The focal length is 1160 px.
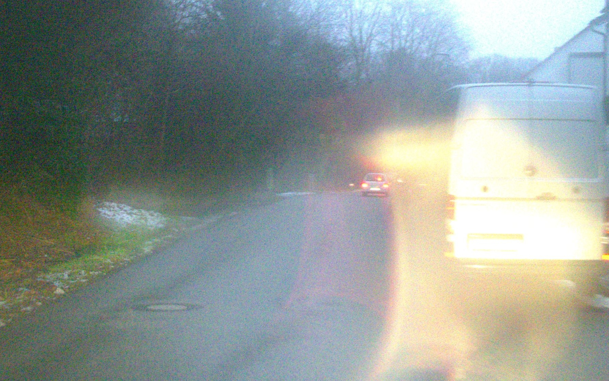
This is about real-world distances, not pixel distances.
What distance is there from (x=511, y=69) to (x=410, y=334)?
11.9 ft

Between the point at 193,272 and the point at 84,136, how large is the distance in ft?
18.2

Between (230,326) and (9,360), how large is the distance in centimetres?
237

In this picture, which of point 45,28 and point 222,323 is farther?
point 45,28

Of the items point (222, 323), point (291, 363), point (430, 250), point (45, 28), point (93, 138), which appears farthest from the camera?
point (93, 138)

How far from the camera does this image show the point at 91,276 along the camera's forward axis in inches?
622

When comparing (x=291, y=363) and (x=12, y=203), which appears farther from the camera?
(x=12, y=203)

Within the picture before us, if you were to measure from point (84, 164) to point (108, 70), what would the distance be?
4.39 m

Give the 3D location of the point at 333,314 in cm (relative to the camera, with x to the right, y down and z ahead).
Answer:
(31, 131, 1240)

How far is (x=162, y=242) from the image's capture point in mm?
22191

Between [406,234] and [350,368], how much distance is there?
4.21 m

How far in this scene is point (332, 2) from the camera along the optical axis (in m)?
54.0

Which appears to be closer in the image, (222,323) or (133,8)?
(222,323)

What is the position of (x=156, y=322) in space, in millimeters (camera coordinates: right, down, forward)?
(-1463, 1301, 11516)

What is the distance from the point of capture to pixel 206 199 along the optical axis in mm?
44815

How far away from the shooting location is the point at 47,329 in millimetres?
10989

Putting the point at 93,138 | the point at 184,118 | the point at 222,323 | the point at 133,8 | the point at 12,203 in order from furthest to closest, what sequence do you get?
the point at 184,118 → the point at 93,138 → the point at 12,203 → the point at 133,8 → the point at 222,323

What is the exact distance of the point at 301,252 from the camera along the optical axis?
2130 centimetres

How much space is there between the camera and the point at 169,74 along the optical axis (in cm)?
3581

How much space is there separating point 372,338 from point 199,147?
104 ft

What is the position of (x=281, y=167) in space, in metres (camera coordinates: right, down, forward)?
(-1.44, -1.44, 72.98)

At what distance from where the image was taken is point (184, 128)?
38.4 m

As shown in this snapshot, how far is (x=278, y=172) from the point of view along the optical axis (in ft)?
236
